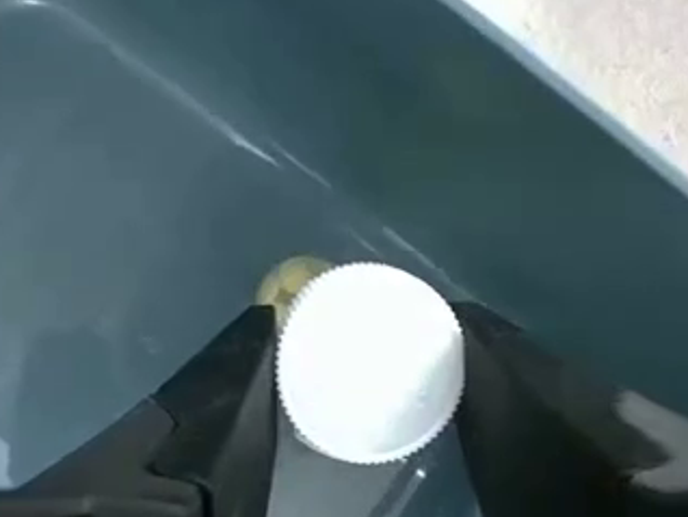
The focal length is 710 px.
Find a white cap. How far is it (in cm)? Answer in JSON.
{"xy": [368, 355], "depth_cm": 9.9}
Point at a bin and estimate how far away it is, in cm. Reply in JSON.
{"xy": [46, 76], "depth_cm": 16.7}
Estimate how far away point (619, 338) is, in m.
0.139
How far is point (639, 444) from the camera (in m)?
0.066
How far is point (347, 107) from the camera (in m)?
0.143
